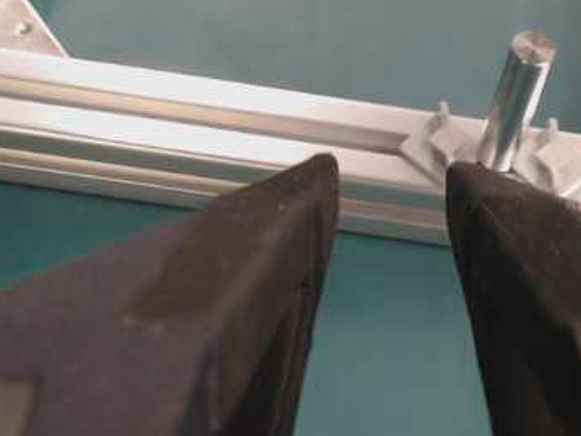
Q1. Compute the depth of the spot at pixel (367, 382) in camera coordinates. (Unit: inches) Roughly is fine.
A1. 12in.

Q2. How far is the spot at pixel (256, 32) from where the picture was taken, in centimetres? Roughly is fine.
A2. 38cm.

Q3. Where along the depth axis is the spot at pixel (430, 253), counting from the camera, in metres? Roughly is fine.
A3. 0.33m.

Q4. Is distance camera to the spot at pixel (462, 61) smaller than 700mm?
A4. Yes.

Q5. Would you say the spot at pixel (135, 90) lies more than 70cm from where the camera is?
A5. No.

